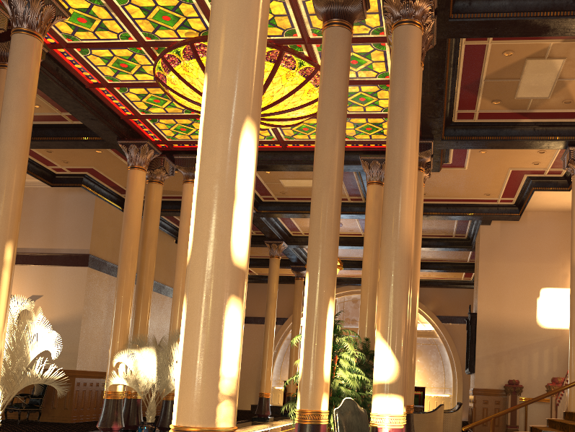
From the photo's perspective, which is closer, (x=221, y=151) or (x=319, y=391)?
(x=221, y=151)

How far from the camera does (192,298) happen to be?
3541 mm

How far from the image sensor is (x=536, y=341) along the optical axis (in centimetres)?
1612

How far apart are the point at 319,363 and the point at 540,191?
9.58 metres

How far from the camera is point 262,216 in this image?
1816 cm

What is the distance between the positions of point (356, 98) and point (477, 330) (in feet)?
27.4

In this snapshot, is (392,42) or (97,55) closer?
(392,42)

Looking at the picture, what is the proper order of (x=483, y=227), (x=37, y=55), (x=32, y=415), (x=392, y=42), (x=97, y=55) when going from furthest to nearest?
(x=483, y=227) → (x=32, y=415) → (x=97, y=55) → (x=37, y=55) → (x=392, y=42)

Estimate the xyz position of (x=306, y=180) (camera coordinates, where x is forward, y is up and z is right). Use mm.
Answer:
(15782, 853, 468)

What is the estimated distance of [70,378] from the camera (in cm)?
1621

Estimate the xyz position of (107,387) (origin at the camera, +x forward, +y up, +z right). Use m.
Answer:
(11.81, -3.20, -3.30)

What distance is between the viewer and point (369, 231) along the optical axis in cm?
1272

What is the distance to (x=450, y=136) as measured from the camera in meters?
11.9

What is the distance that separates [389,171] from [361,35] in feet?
10.1

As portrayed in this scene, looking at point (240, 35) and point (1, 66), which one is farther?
point (1, 66)

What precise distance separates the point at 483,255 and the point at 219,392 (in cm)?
1488

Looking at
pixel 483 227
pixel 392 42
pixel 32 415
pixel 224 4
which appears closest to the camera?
pixel 224 4

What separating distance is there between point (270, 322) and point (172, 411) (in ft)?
26.1

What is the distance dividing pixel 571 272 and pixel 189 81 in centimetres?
754

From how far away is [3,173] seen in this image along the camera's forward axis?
812 centimetres

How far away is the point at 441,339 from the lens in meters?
27.1

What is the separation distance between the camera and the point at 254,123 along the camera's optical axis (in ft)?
12.7

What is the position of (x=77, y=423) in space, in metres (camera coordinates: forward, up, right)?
(15.83, -5.21, -5.20)
